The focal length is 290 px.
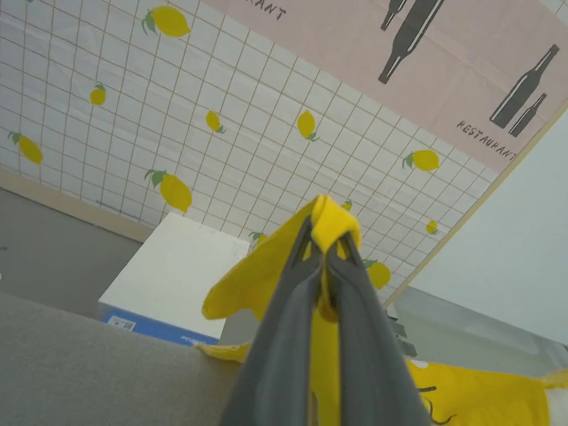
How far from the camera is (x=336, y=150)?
0.63m

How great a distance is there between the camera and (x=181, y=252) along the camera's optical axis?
2.200 ft

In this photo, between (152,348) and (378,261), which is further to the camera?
(378,261)

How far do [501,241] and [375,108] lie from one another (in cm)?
75.3

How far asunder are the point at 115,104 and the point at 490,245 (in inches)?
46.34

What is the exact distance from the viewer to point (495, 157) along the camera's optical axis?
60.4 centimetres

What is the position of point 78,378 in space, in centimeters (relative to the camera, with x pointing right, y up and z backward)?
(-16.4, -13.3, -24.3)

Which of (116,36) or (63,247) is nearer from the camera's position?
(116,36)

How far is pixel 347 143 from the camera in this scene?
2.021 feet

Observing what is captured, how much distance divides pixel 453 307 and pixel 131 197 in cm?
121.7

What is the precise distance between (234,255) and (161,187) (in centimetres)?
23.5

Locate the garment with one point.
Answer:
(486, 396)

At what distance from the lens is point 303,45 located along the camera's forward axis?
523 millimetres

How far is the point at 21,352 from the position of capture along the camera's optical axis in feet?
0.79

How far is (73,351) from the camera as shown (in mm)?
260

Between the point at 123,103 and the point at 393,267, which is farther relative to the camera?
the point at 393,267

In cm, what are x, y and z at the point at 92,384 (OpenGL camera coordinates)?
(-15.3, -13.8, -24.3)

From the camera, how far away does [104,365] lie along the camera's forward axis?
26.0cm
